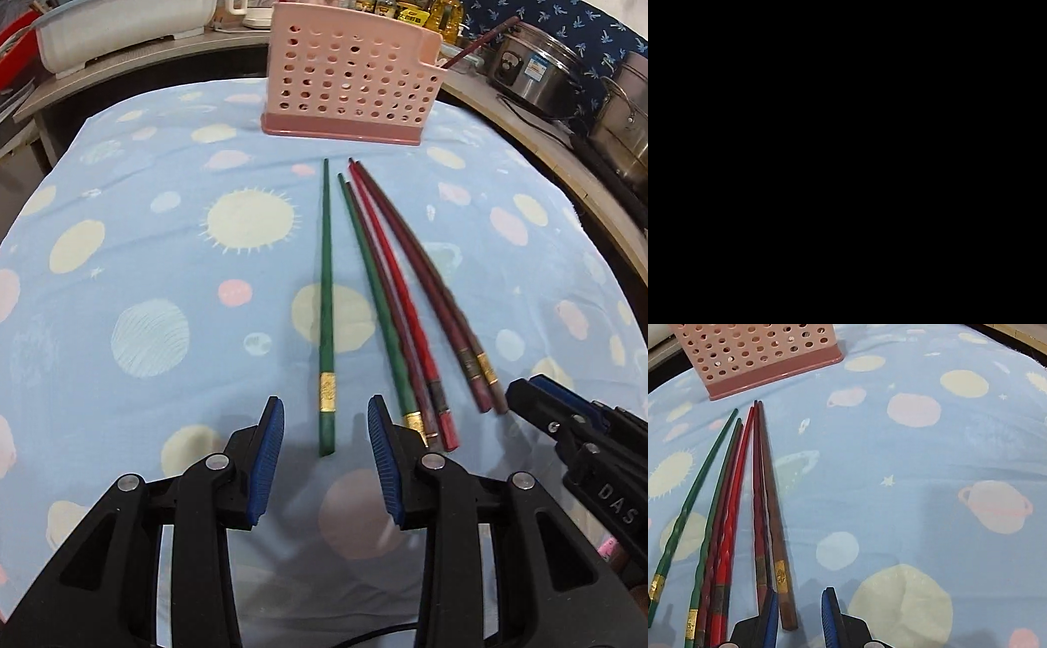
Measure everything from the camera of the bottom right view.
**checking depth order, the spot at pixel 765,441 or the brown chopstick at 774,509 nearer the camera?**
the brown chopstick at 774,509

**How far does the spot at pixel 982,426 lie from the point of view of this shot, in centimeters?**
20 centimeters

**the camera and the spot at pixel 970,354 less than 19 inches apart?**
yep

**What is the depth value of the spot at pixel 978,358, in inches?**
11 inches

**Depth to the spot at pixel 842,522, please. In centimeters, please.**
16 centimeters

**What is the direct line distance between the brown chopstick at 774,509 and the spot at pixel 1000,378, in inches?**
11 inches

